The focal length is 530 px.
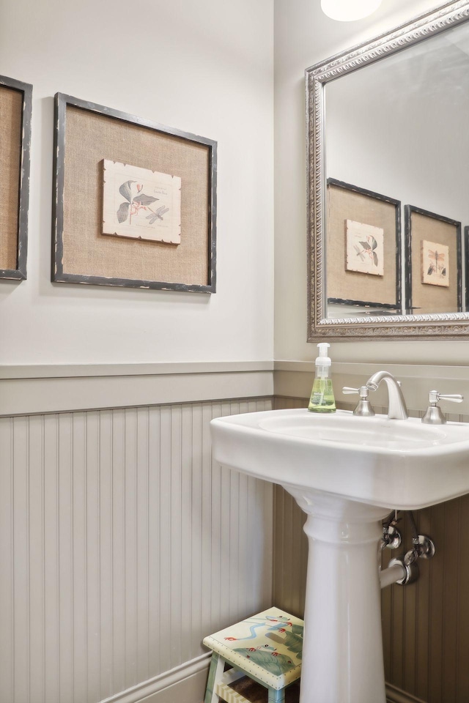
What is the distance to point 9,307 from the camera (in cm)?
121

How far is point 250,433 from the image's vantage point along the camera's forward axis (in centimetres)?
110

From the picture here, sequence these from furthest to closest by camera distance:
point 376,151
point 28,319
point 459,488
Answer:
point 376,151 → point 28,319 → point 459,488

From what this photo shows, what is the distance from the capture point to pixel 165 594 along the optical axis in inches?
57.9

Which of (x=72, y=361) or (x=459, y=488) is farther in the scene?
(x=72, y=361)

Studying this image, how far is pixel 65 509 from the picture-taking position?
1.29m

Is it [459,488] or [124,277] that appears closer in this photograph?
[459,488]

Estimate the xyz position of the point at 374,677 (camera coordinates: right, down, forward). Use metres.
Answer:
(0.30, 0.71, 1.16)

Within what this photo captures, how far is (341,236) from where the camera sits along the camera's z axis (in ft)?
5.07

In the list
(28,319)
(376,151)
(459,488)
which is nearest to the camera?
(459,488)

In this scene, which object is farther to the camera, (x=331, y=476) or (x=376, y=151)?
(x=376, y=151)

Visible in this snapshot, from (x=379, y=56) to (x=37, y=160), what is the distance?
94cm

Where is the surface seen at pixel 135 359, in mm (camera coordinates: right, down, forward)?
(-263, 22, 1419)

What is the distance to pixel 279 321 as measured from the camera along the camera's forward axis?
1.74 meters

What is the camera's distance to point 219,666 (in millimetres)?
1466

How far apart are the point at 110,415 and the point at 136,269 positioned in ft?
1.28

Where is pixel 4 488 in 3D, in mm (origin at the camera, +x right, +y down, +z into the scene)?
(-519, 309, 1200)

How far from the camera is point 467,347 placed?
1264 mm

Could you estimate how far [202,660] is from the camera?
1538mm

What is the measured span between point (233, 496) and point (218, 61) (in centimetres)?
133

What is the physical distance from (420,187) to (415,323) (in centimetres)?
35

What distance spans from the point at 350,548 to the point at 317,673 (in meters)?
0.29

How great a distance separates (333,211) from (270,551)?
110cm
